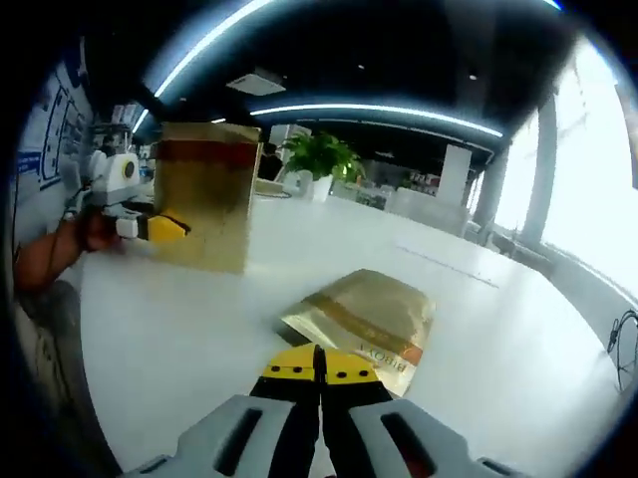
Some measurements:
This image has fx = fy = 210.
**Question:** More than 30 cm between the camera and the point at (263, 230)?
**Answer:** Yes

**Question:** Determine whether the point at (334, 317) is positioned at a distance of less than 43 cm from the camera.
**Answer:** Yes

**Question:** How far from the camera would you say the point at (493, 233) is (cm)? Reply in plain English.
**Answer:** 183.6 cm.

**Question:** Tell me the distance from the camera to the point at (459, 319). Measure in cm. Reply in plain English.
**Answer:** Close to 23.0 cm.

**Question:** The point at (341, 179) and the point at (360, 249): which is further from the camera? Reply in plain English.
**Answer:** The farther one is the point at (341, 179).

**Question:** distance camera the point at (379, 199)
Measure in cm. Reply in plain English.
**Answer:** Roughly 357.5 cm.

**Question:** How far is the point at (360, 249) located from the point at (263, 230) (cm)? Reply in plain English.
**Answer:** It's about 19.7 cm.

